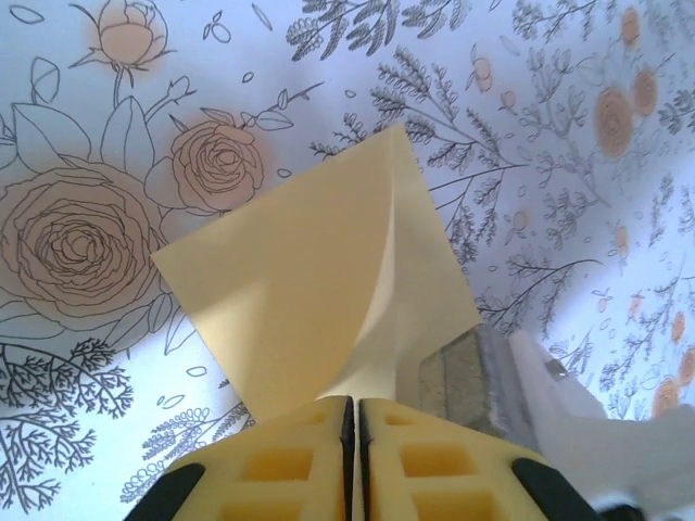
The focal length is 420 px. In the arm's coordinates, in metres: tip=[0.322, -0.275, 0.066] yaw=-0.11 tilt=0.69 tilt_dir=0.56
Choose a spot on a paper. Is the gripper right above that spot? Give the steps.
Paper: at (329, 284)
Spot straight below the gripper: (279, 366)
Error right in the image ≈ 0.018 m
Error up in the image ≈ 0.024 m
Image right, in the arm's axes = (cos(yaw), sin(yaw)) = (cos(-0.11), sin(-0.11)) = (0.994, -0.110)
Image up, in the arm's axes = (-sin(yaw), cos(yaw)) = (0.110, 0.994)
Move = error right × image right + error up × image up = 0.018 × (0.994, -0.110) + 0.024 × (0.110, 0.994) = (0.021, 0.022) m
Goal = tip + move = (0.322, -0.275) + (0.021, 0.022) = (0.343, -0.253) m
Distance to move = √(0.021² + 0.022²) = 0.030 m
Lined up (within 0.02 m)? 0.030 ≥ 0.02, so no
